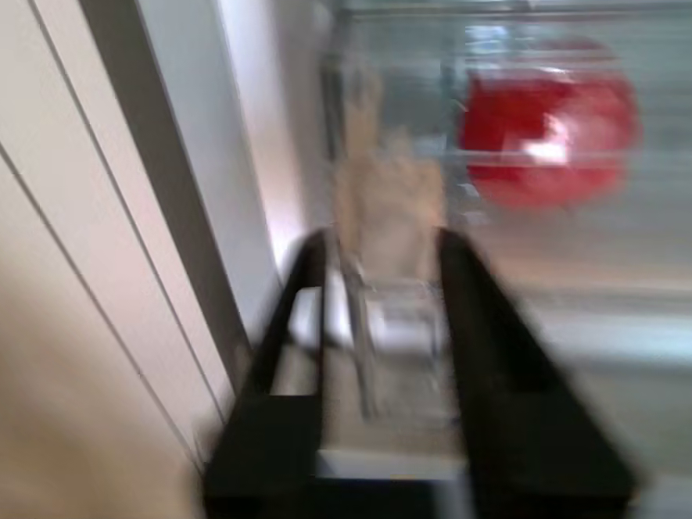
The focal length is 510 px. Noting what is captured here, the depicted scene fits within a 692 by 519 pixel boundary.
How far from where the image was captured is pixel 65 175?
0.803 ft

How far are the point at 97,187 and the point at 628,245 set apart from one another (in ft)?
0.862

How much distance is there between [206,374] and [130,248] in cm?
12.8

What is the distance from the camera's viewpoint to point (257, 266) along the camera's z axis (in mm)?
251

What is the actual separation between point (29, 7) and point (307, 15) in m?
0.105

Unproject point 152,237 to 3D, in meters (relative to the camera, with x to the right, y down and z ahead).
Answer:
(-0.106, -0.012, 0.275)

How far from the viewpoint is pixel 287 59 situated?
7.27 inches

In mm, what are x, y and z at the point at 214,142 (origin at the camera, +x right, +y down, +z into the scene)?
(-51, -46, 197)

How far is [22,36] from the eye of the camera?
0.639ft

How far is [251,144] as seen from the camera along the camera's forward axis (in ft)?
0.656

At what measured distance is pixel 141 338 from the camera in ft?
1.130

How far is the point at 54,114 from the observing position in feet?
0.721

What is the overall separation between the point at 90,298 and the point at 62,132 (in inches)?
5.04

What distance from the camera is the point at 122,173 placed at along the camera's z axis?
24.3 cm

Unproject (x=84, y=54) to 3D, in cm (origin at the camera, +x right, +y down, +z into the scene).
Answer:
(-10.4, -8.2, 20.0)

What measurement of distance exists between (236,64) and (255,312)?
0.455 feet

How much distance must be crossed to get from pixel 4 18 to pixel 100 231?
0.113 m

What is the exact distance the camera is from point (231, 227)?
0.230m
